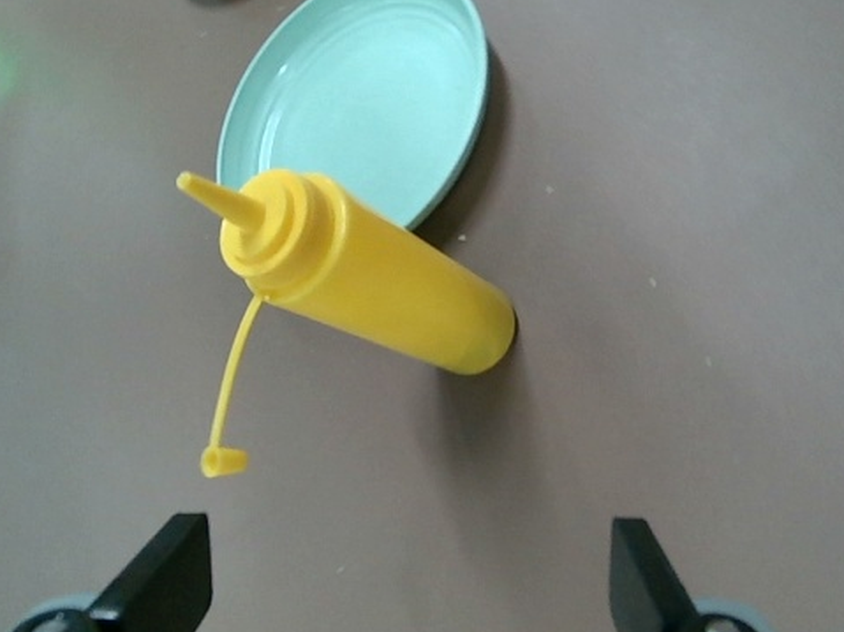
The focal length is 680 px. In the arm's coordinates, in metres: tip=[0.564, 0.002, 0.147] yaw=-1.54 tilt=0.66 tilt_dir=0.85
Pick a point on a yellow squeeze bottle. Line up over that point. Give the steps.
Yellow squeeze bottle: pixel (310, 250)
Going straight down, the gripper lands at: (608, 519)
Gap right in the image ≈ -0.043 m
Gap up in the image ≈ 0.082 m
Image right, in the arm's axes = (cos(yaw), sin(yaw)) = (cos(-1.54), sin(-1.54)) = (0.031, -1.000)
Image up, in the arm's axes = (-sin(yaw), cos(yaw)) = (1.000, 0.031)
Move = gap right · image right + gap up · image up = -0.043 · (0.031, -1.000) + 0.082 · (1.000, 0.031) = (0.081, 0.046) m
Target = tip + move = (0.564, 0.002) + (0.081, 0.046) = (0.645, 0.048) m
Length of the move = √(0.081² + 0.046²) = 0.093 m
Lined up before moving (within 0.02 m)? 0.093 ≥ 0.02, so no
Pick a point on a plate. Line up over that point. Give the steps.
Plate: pixel (362, 92)
Going straight down, the gripper lands at: (608, 519)
Gap right in the image ≈ -0.136 m
Gap up in the image ≈ 0.252 m
Image right, in the arm's axes = (cos(yaw), sin(yaw)) = (cos(-1.54), sin(-1.54)) = (0.031, -1.000)
Image up, in the arm's axes = (-sin(yaw), cos(yaw)) = (1.000, 0.031)
Move = gap right · image right + gap up · image up = -0.136 · (0.031, -1.000) + 0.252 · (1.000, 0.031) = (0.248, 0.144) m
Target = tip + move = (0.564, 0.002) + (0.248, 0.144) = (0.812, 0.146) m
Length of the move = √(0.248² + 0.144²) = 0.287 m
Lined up before moving (within 0.02 m)? 0.287 ≥ 0.02, so no
